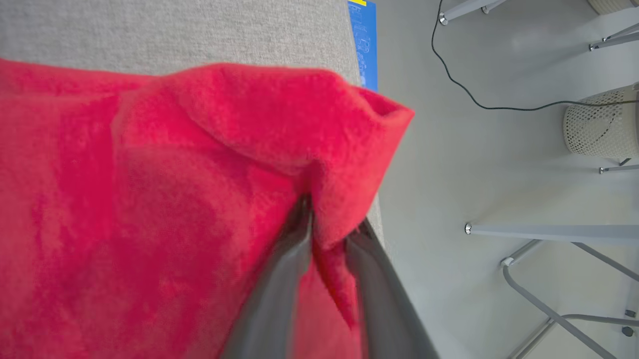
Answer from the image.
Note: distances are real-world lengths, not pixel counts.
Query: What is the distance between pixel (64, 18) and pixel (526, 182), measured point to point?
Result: Roughly 145.4 cm.
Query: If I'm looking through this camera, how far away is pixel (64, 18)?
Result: Roughly 11.7 cm.
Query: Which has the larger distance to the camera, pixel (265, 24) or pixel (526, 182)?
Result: Pixel (526, 182).
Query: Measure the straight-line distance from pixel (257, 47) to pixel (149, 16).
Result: Roughly 6.3 cm.
